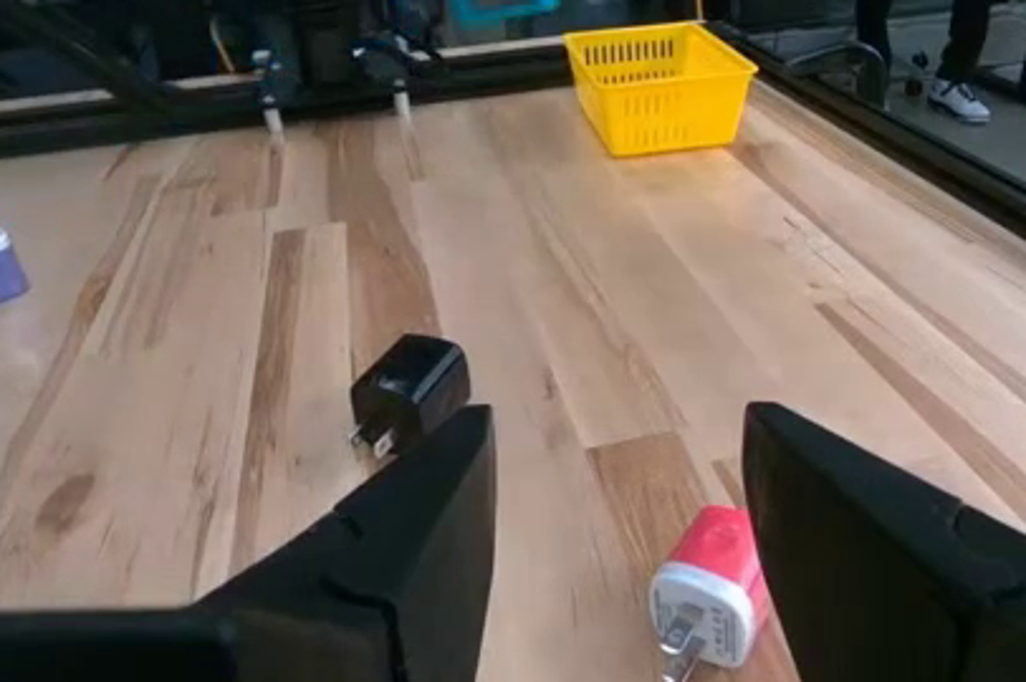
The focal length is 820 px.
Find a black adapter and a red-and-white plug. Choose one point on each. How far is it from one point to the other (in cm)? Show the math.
Black adapter: pixel (408, 392), depth ≈ 30.9 cm
Red-and-white plug: pixel (706, 594), depth ≈ 22.0 cm
Offset across the image ≈ 10.6 cm
Depth offset = 30.9 - 22.0 = 8.9 cm
Straight-line distance = √(offset across the image² + depth offset²) = √(10.6² + 8.9²) = 13.8 cm
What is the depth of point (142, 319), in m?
0.439
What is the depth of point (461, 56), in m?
0.810
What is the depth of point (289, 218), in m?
0.546
